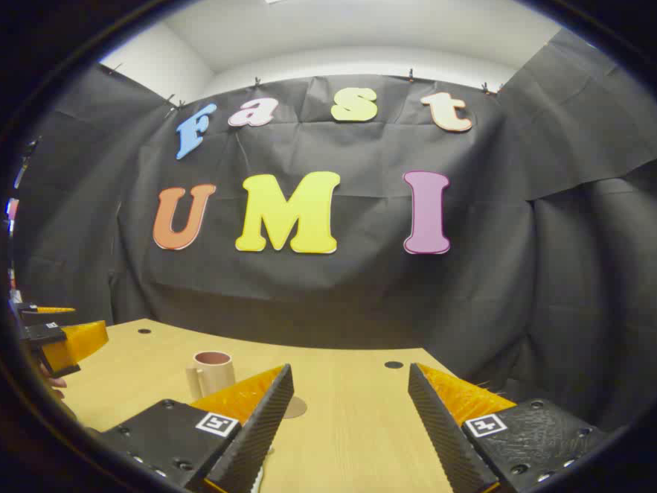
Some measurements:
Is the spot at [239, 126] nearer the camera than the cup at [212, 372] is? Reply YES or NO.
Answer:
NO
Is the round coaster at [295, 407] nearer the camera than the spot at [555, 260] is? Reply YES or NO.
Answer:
YES
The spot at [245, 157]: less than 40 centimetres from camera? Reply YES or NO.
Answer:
NO
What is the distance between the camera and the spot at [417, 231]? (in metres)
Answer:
Depth: 0.687 metres.
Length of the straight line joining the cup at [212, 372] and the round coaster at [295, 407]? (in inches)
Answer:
I'd say 6.8 inches.
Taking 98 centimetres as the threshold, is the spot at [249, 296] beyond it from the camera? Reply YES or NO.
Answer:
NO
